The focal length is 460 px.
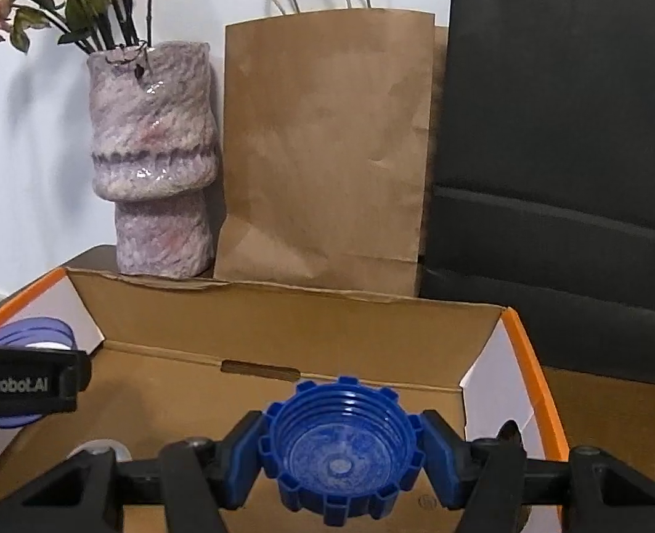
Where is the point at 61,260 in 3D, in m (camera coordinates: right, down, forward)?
(-0.431, -0.019, 0.655)

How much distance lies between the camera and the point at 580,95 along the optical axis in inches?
10.59

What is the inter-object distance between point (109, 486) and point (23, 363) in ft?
0.199

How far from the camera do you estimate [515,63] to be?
279 mm

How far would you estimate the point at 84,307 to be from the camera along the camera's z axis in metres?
0.328

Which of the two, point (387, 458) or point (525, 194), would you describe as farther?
point (525, 194)

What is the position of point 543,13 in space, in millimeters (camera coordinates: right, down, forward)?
(147, -181, 259)

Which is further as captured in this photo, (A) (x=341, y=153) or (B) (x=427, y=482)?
(A) (x=341, y=153)

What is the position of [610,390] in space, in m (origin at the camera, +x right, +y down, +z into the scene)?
(0.225, 0.093, 0.303)

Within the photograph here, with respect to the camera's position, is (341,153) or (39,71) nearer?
(341,153)

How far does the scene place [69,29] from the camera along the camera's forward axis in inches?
14.36

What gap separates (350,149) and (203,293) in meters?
0.172

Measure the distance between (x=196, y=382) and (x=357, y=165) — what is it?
0.707 ft

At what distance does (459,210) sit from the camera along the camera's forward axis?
325 millimetres

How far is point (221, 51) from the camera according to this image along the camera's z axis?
0.451m

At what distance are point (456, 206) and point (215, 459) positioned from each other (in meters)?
0.273

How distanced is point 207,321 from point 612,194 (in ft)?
1.002

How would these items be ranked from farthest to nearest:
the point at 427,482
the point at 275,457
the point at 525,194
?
the point at 525,194 → the point at 427,482 → the point at 275,457

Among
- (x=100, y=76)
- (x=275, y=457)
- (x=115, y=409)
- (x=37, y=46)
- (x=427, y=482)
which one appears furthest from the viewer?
(x=37, y=46)

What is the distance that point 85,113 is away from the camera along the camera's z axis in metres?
0.540

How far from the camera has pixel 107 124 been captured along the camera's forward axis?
0.378 m

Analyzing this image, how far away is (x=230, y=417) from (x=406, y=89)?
0.285 meters

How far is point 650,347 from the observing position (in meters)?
0.300
